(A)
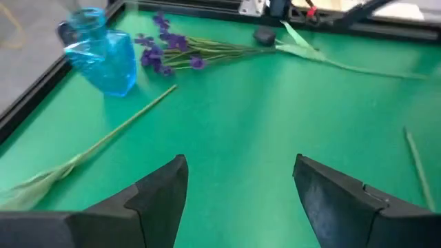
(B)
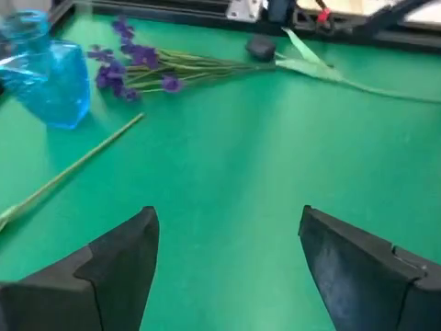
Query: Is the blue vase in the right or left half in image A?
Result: left
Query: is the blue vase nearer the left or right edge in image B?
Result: left
